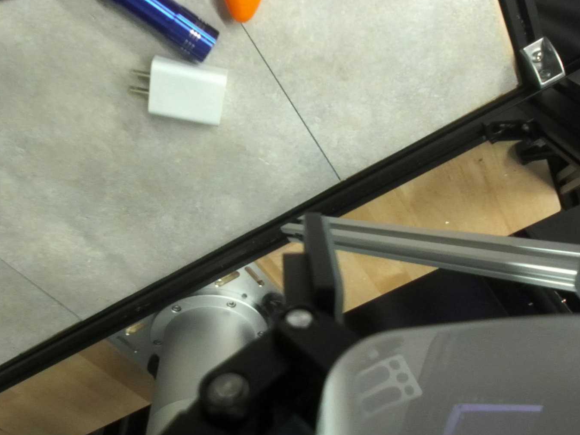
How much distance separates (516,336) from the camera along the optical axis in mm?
79

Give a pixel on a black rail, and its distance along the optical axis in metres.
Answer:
(137, 310), 0.455 metres

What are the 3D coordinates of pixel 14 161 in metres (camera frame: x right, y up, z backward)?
(-0.221, 0.045, -0.373)

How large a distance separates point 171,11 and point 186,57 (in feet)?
0.12

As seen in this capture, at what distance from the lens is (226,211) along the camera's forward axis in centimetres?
41.5

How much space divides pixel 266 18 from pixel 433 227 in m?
0.24

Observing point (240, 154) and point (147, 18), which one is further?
point (240, 154)

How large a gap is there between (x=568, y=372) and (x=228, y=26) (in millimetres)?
313

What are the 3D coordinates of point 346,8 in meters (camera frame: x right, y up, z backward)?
(0.039, 0.147, -0.326)

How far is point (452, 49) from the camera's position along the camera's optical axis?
34.8cm

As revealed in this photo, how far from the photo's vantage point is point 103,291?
1.494 ft

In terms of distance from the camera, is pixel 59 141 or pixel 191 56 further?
pixel 59 141

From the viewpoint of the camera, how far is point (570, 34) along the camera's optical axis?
35.2 cm

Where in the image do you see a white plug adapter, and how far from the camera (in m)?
[187, 91], 0.325 m

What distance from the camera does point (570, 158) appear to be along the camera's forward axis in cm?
30.8

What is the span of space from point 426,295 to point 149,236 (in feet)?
1.09

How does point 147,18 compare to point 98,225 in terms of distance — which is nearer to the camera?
point 147,18

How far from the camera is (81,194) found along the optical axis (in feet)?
1.29

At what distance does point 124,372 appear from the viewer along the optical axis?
52.5 centimetres
